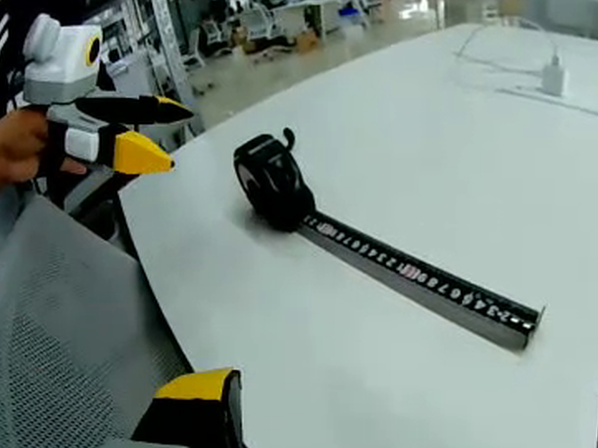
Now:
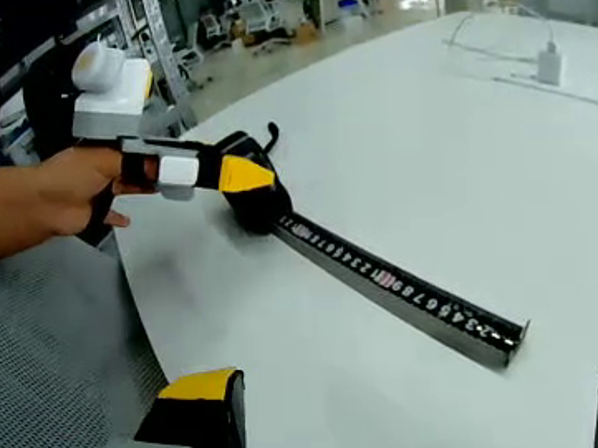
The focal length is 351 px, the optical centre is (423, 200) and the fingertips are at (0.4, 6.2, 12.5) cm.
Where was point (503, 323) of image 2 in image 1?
[521, 309]
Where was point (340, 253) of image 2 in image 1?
[366, 249]
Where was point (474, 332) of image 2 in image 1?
[495, 317]
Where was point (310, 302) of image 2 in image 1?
[337, 294]
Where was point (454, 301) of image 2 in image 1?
[476, 290]
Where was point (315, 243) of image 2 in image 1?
[340, 240]
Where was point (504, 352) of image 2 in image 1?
[523, 334]
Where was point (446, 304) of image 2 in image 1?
[468, 293]
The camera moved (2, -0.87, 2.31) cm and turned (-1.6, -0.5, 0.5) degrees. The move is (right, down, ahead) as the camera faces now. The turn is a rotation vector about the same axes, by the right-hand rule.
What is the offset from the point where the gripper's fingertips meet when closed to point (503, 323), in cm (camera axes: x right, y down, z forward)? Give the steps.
Match in image 1: (521, 309)
Lens distortion: small
With the camera's turn undone = (521, 309) rotated by (1.6, 0.5, -0.5) degrees = (524, 298)
Disparity in y = 298 − 323 = -25 px
Pixels from centre = 298 − 200 = 98 px
Depth = (focal length × move down − pixels from centre × move ahead) ÷ disparity = (351 × (-0.87) − 98 × 2.31) ÷ (-25) = (-305.37 − 226.38) ÷ (-25) = -531.75 ÷ (-25) = 21.3 cm
Right of the camera ≈ 5.1 cm
Down from the camera ≈ 7.9 cm
Offset = (right, down, depth) − fingertips = (5.1, 7.9, 21.3) − (0.4, 6.2, 12.5) = (4.7, 1.7, 8.8) cm
Between the fingers? no
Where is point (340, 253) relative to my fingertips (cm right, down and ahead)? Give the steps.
Match in image 1: (366, 249)
Lens distortion: small
With the camera's turn undone = (366, 249) rotated by (1.6, 0.5, -0.5) degrees = (370, 239)
Disparity in x = 370 − 340 = 30 px
Pixels from centre = 370 − 423 = -53 px
Depth = (focal length × move right − pixels from centre × move ahead) ÷ disparity = (351 × 2 − (-53) × 2.31) ÷ 30 = (702 − (-122.43)) ÷ 30 = 824.43 ÷ 30 = 27.5 cm
Right of the camera ≈ -6.7 cm
Down from the camera ≈ 4.2 cm
Offset = (right, down, depth) − fingertips = (-6.7, 4.2, 27.5) − (0.4, 6.2, 12.5) = (-7.1, -2.0, 15.0) cm
Between the fingers? no
